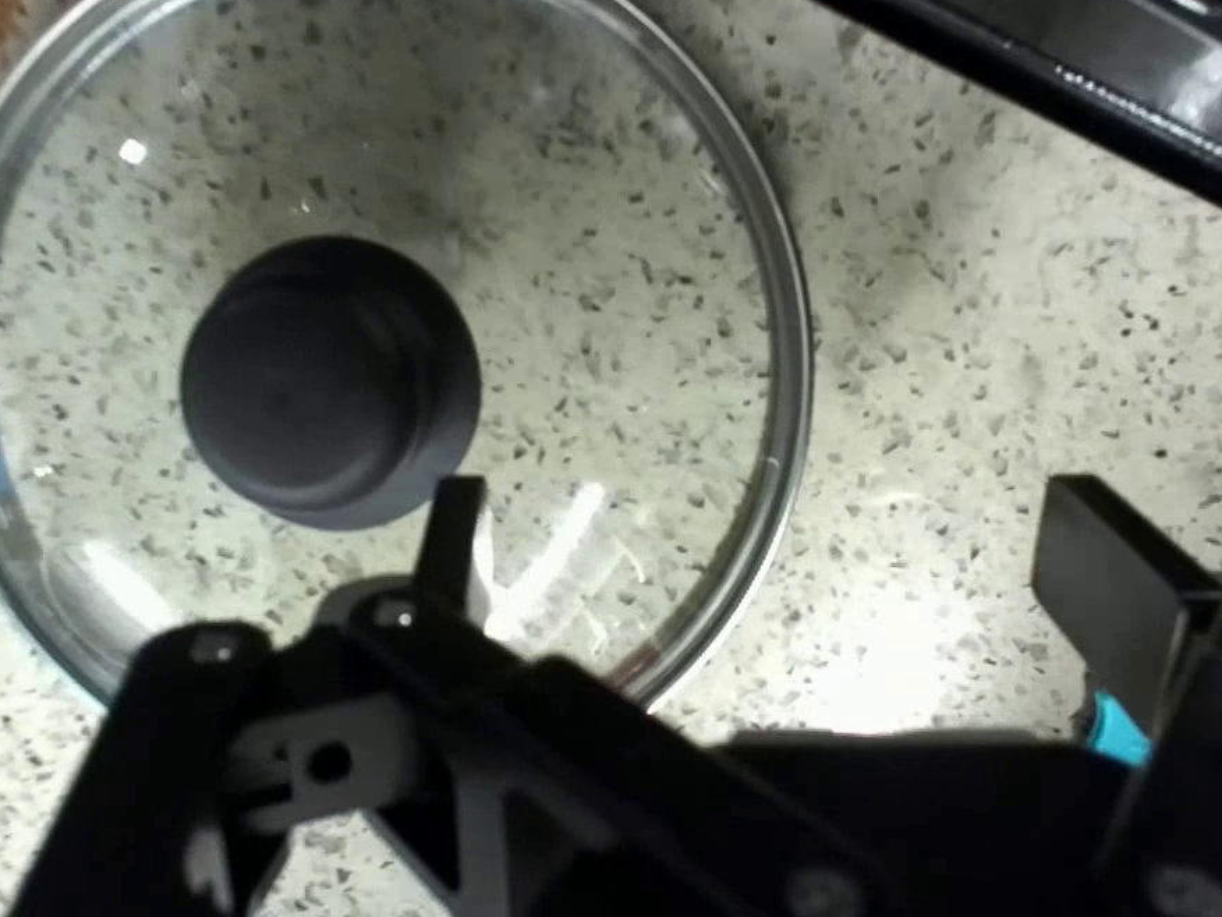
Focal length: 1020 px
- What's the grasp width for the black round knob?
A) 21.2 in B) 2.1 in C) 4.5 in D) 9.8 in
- B
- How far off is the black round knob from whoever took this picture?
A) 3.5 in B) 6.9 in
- B
